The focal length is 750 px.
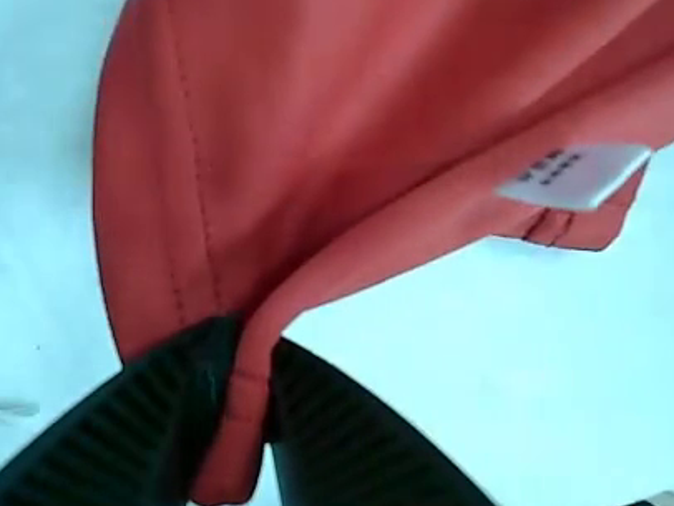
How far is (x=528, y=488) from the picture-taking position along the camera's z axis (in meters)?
0.23

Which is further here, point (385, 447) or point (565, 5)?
point (565, 5)

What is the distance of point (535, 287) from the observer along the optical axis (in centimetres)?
20.3

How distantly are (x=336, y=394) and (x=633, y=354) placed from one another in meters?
0.13

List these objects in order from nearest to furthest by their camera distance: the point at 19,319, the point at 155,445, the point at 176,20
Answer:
the point at 155,445, the point at 176,20, the point at 19,319

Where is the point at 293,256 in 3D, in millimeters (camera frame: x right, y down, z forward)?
(-9, 1, 150)

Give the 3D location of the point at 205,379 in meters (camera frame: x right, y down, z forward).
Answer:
(-0.021, 0.020, 0.119)

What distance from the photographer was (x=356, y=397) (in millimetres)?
113

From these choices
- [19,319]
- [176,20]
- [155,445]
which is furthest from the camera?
[19,319]

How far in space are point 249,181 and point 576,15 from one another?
0.07 m

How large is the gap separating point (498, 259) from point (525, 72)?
0.191 ft

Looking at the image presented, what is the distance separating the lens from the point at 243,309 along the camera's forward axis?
0.476 feet

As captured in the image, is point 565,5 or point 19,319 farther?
point 19,319

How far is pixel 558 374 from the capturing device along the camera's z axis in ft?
0.70

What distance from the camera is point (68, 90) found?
0.17m

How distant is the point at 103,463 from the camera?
95 mm

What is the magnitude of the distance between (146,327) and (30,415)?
3.35 inches

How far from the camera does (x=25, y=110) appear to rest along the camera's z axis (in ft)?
0.56

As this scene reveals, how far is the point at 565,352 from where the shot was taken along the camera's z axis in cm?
21.2

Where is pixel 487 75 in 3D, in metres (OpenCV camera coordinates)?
(0.031, -0.036, 0.155)

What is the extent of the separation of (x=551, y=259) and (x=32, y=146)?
0.440 feet

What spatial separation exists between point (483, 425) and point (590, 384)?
1.24 inches

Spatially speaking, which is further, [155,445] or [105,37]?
[105,37]
